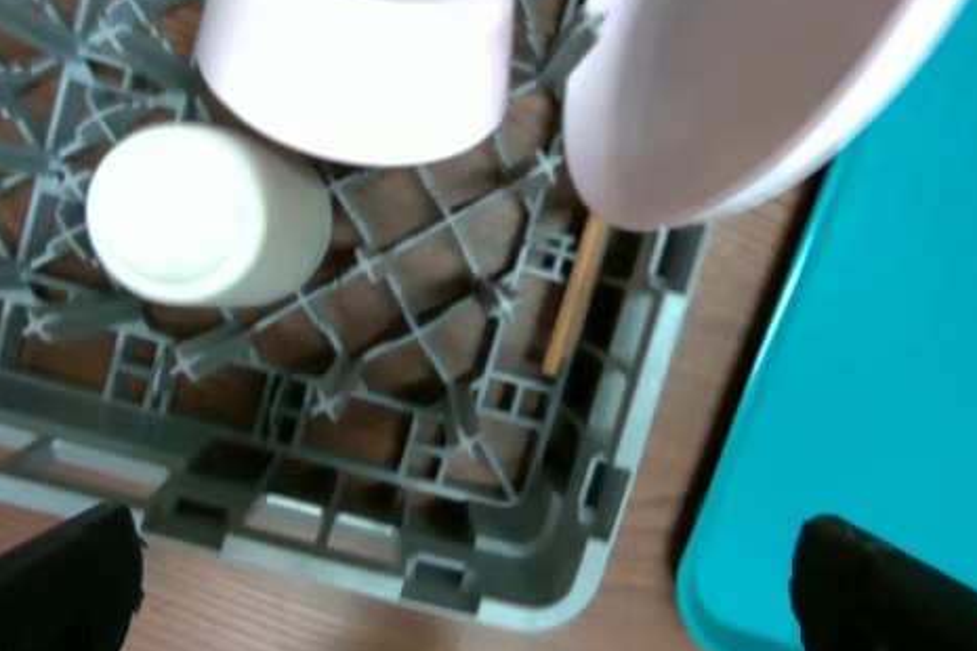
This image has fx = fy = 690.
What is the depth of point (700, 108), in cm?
23.3
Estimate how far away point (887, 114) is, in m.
0.343
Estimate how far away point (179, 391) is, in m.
0.328
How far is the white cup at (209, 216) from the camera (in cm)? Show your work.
Actual size ≈ 5.6 cm
Endpoints: (209, 127), (209, 303)
Size in the image = 303 - 127 = 176 px
Depth = focal length * actual size / size in the image = 690 * 5.6 / 176 = 22.0 cm
